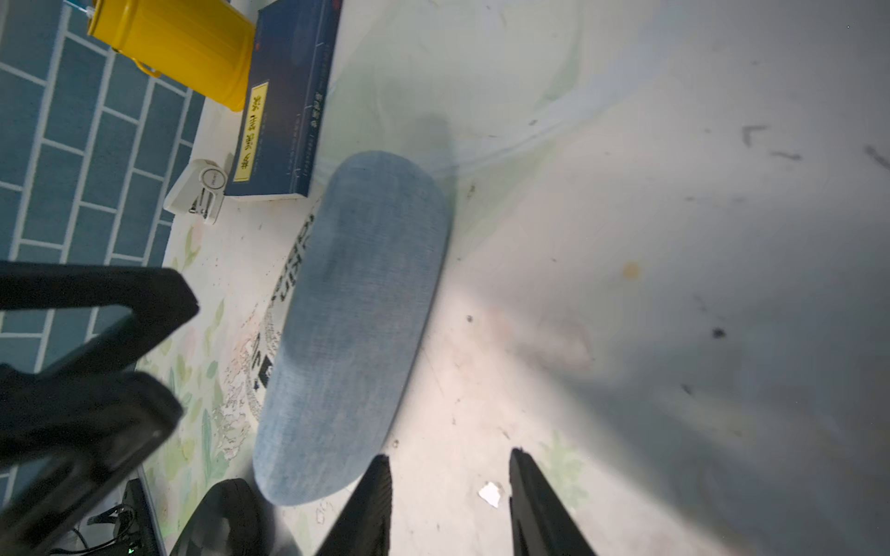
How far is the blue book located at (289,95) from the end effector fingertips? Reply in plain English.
Right now, the blue book located at (289,95) is 31.2 cm from the gripper tips.
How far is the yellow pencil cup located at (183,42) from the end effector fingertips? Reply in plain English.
Right now, the yellow pencil cup located at (183,42) is 41.0 cm from the gripper tips.
